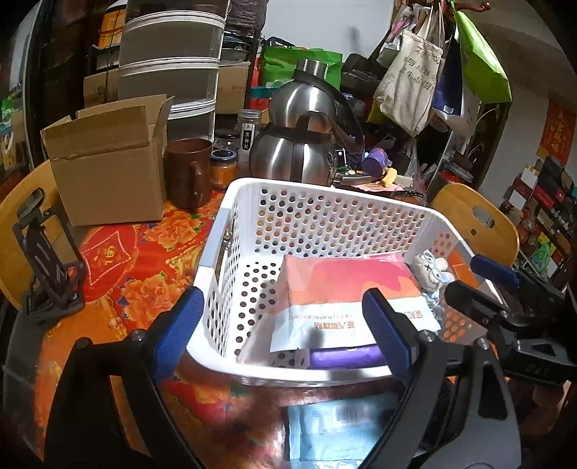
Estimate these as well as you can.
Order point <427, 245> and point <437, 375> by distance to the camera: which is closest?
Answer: Point <437, 375>
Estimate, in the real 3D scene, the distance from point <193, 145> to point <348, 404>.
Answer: 18.2 inches
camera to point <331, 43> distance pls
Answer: 38.2 inches
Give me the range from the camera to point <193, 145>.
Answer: 15.1 inches
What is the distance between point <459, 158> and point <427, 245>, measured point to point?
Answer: 81.2 inches
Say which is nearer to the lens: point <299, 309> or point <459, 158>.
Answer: Point <299, 309>
